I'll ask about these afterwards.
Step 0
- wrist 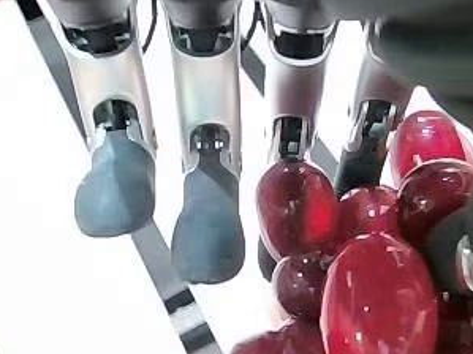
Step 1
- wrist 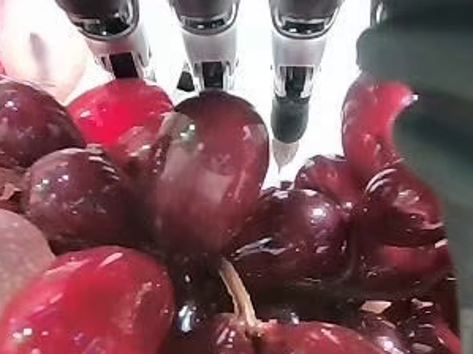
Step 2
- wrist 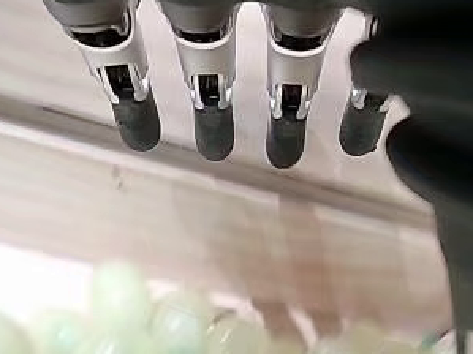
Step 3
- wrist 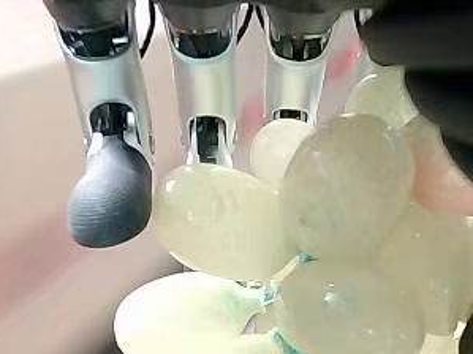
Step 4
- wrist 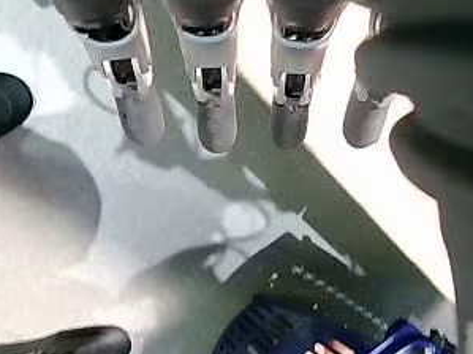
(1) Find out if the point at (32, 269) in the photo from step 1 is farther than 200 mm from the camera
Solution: No.
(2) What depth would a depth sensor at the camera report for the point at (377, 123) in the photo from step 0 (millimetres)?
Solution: 137
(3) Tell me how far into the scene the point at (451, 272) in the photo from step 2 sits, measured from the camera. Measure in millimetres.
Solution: 65
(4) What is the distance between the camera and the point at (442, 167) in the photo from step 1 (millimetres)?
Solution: 61
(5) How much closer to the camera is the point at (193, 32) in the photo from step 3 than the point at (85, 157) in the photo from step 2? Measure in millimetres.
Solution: 82
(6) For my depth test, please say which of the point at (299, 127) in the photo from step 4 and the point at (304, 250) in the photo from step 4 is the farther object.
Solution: point at (304, 250) in the photo from step 4
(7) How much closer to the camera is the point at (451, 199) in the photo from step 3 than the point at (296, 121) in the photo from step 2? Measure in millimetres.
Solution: 58
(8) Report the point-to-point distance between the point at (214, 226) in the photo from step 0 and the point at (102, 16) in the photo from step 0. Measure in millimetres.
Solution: 49
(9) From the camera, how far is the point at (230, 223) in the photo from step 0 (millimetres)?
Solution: 118
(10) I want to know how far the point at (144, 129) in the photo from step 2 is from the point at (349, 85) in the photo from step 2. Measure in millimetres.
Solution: 73
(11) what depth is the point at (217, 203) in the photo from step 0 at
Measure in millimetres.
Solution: 121
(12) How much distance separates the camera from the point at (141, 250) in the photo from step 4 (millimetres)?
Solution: 727
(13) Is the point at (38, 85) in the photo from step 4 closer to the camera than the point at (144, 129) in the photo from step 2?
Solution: No.
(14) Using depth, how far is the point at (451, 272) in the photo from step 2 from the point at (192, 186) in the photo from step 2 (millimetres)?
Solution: 149
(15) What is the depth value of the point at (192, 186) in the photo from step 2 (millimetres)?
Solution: 206
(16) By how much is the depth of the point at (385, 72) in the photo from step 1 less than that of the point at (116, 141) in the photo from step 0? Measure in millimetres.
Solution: 63
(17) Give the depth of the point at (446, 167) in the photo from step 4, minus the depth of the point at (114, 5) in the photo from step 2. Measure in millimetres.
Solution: -43
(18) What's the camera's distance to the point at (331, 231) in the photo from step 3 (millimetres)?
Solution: 98
